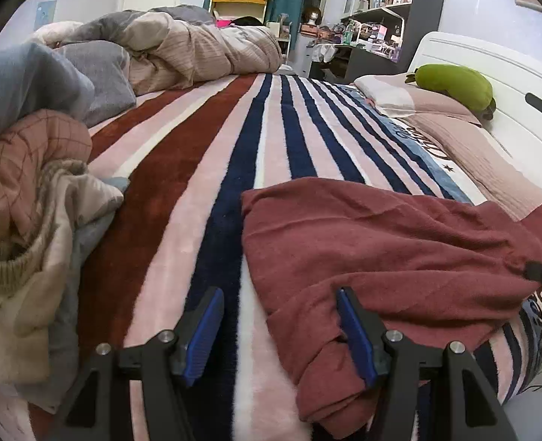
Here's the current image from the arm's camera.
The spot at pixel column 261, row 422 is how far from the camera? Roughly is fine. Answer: About 0.08 metres
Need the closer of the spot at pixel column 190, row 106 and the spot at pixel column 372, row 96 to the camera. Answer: The spot at pixel column 190, row 106
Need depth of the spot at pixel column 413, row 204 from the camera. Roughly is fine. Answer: About 0.19 metres
